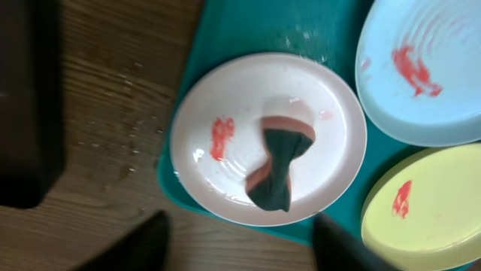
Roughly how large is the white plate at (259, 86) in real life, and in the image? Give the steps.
True size ≈ 18.6 cm
Edge pixels: (171, 140), (365, 140)
Size in pixels = 365 − 171 = 194 px
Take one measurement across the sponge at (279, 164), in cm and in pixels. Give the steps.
True size ≈ 9.5 cm
Edge pixels: (268, 210), (291, 118)
Size in pixels = √((291 − 268)² + (210 − 118)²) = 95 px
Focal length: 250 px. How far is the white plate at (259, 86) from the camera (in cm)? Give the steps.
Depth = focal length × true size / size in pixels = 250 × 18.6 / 194 = 24.0 cm
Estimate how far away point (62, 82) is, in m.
0.229
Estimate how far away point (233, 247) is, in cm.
32.8
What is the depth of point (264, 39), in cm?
21.1
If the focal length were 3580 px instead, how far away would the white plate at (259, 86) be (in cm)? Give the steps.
Depth = focal length × true size / size in pixels = 3580 × 18.6 / 194 = 343.2 cm
